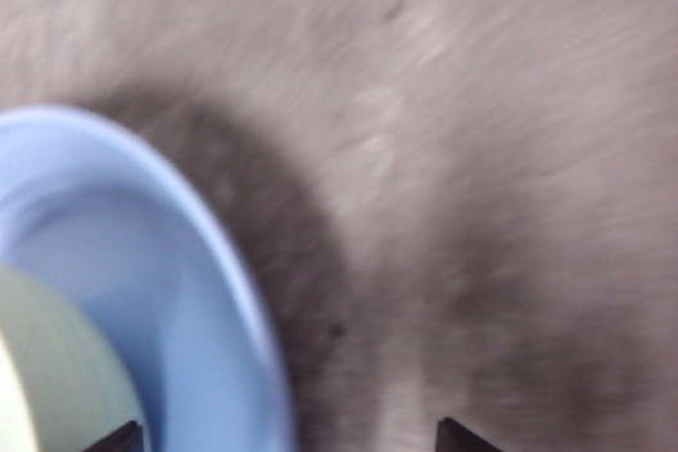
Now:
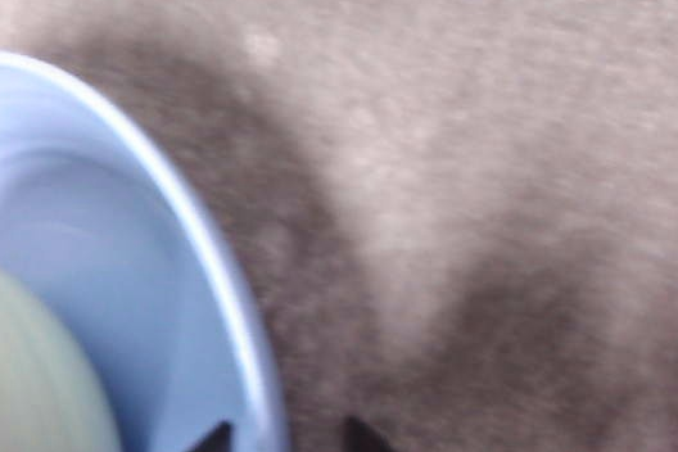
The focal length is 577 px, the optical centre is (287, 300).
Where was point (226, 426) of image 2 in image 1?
on the gripper
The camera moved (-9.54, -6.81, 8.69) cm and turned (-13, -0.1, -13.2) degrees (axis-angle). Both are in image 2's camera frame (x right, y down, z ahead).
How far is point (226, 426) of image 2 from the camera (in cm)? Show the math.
In image 1: it moves with the camera, so can't triangulate
Estimated depth ~ 11.6 cm
